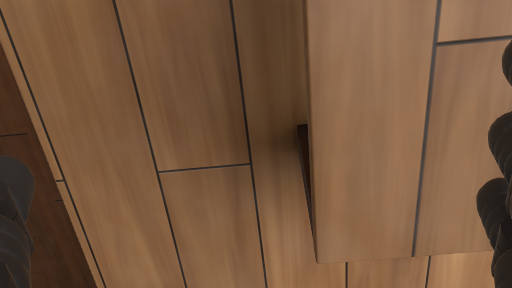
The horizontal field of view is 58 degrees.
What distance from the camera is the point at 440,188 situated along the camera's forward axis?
0.285 m

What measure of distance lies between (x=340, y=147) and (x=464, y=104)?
0.071 metres

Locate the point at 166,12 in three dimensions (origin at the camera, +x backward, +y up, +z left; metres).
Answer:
(-0.365, 0.103, 0.070)

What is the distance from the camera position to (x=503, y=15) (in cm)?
23.0

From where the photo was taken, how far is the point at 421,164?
276 mm

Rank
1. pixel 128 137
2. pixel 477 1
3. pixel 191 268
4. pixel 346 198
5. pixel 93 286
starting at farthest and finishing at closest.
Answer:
pixel 93 286 → pixel 191 268 → pixel 128 137 → pixel 346 198 → pixel 477 1

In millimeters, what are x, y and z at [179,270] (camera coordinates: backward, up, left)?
(-511, -139, 84)

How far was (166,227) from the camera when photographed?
1.571ft

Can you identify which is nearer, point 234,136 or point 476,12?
point 476,12

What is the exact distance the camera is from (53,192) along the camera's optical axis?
142.1cm

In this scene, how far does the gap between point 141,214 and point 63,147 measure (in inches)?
3.96

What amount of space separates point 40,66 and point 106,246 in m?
0.203

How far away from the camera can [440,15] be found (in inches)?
9.05

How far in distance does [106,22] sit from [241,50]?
109 millimetres

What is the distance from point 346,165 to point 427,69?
71mm

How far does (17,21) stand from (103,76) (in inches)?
2.99

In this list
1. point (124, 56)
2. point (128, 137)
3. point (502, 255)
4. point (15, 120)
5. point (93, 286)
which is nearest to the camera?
point (502, 255)

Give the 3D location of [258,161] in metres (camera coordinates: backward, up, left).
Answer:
(-0.438, -0.016, -0.002)

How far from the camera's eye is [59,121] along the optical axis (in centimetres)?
41.4

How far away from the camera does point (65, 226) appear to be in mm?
1491

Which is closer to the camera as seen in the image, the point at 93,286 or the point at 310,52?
the point at 310,52

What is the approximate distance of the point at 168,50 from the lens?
15.01 inches

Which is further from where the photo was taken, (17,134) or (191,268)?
(17,134)
